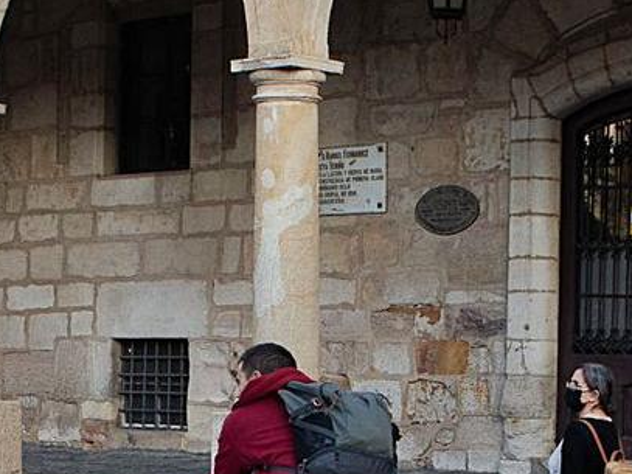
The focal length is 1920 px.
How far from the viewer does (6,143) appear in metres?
17.2

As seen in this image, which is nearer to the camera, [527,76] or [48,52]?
[527,76]

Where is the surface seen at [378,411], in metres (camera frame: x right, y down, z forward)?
(0.20, 0.57, 6.29)

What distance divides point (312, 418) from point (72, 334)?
417 inches

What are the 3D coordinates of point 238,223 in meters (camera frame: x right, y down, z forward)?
(-0.63, -0.11, 15.54)

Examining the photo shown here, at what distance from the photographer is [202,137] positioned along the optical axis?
15821 millimetres

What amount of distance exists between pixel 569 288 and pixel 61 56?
5.42 metres

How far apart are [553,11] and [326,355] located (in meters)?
3.05

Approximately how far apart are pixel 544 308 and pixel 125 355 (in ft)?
13.9

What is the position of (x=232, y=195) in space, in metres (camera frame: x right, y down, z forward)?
(-0.68, -0.34, 15.61)

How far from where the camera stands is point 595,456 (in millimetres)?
8318

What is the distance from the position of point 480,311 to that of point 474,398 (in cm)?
63

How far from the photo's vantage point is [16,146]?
56.4 ft

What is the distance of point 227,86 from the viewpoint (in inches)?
617

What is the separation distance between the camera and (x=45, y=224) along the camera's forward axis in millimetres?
16933

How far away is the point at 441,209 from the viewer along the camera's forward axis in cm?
1426

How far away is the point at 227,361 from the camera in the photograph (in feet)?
50.3

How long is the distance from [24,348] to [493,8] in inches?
215

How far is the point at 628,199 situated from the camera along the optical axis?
539 inches
